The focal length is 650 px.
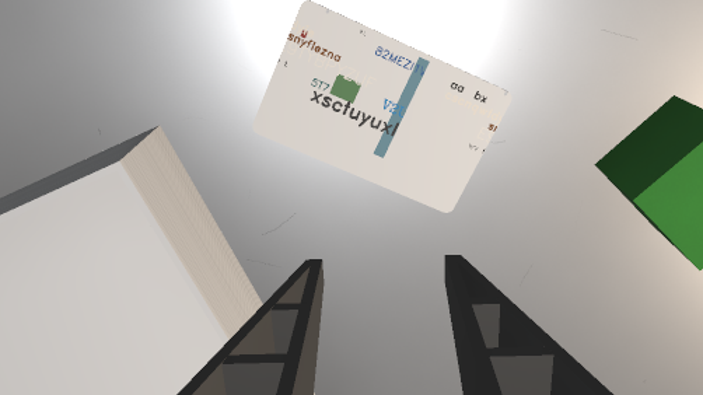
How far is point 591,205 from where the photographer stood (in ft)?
0.852

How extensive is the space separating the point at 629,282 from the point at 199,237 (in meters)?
0.178

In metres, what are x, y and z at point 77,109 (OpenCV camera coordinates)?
(-0.104, -0.033, 0.248)

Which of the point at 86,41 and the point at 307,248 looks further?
the point at 307,248

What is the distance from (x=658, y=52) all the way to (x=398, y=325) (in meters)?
0.150

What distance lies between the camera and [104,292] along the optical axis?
0.273m

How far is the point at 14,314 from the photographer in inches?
10.92

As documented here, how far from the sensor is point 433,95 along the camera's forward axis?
9.59 inches

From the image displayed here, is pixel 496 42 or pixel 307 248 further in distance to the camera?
pixel 307 248

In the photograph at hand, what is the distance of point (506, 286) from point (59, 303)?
188mm

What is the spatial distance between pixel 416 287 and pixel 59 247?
0.482 feet

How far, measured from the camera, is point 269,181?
25.8 centimetres

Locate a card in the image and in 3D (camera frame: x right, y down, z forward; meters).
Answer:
(378,108), at (0.010, -0.034, 0.246)

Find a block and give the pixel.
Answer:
(693, 179)

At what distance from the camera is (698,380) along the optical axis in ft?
0.950

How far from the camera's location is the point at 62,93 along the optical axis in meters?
0.246

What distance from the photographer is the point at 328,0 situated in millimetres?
232

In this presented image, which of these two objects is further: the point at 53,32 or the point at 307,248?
the point at 307,248

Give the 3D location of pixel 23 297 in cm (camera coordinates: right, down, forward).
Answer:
(-13.7, 4.2, 27.4)
